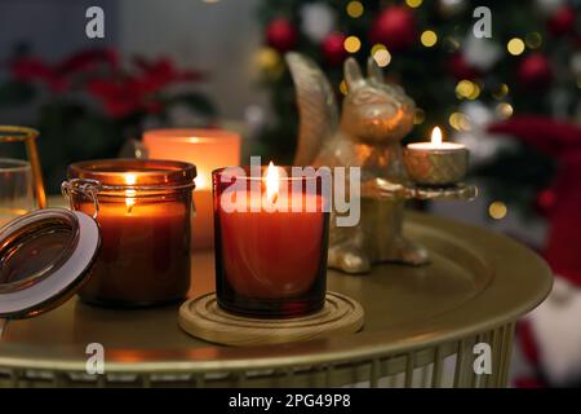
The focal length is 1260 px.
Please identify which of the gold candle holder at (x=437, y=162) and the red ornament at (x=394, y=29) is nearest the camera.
gold candle holder
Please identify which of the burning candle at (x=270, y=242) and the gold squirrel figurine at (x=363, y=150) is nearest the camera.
burning candle
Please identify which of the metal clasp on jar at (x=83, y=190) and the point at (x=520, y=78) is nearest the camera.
metal clasp on jar at (x=83, y=190)
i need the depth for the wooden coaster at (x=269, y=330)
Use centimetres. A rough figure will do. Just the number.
81
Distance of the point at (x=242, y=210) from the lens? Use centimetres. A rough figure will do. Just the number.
83
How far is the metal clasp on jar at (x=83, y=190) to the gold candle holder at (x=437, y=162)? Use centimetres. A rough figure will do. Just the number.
26
